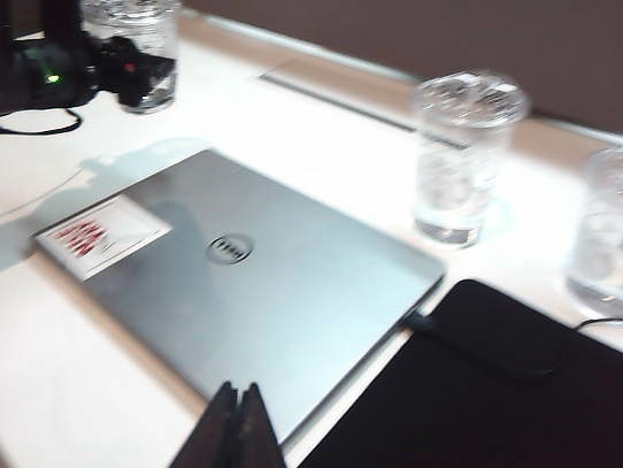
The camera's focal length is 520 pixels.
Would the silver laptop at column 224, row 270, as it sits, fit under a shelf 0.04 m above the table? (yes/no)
Yes.

